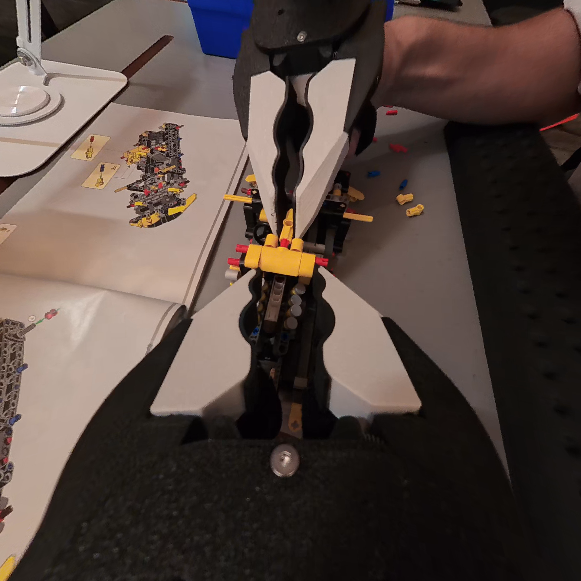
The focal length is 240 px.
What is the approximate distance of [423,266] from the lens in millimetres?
224

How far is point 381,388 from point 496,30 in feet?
1.166

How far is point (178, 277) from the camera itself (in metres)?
0.202

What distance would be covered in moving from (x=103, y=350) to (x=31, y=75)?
0.427 metres

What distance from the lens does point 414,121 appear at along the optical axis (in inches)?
13.12

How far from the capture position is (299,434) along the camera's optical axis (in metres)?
0.158

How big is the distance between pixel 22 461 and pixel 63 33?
62.0 centimetres

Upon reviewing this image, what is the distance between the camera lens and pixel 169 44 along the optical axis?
1.322ft

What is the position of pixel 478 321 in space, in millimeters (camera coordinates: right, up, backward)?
(156, -26, -202)

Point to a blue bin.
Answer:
(220, 28)

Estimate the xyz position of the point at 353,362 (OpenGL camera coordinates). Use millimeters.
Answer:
(20, -22, -76)

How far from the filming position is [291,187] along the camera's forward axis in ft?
0.603

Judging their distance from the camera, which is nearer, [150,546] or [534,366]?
[150,546]

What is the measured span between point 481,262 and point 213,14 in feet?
1.572

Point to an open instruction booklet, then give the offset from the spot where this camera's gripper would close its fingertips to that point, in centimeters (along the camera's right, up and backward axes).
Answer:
[110,220], offset (-16.7, 5.1, -7.3)

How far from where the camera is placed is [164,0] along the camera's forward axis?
0.488 meters

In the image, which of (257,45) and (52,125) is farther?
(52,125)

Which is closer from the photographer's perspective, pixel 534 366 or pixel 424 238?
pixel 534 366

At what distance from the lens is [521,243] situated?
0.213 m
